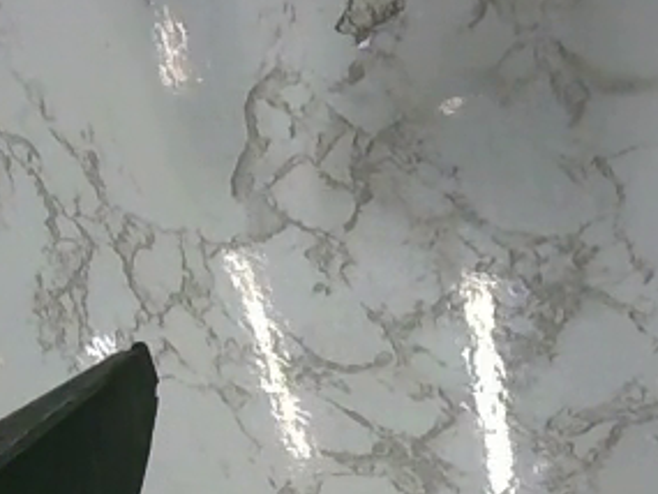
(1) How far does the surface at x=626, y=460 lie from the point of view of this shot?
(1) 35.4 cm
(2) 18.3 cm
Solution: 2
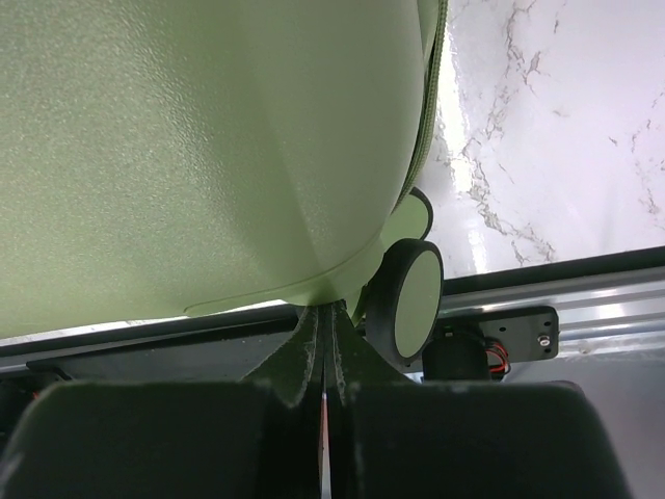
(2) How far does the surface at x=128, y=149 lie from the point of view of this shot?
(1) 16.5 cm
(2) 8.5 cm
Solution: 2
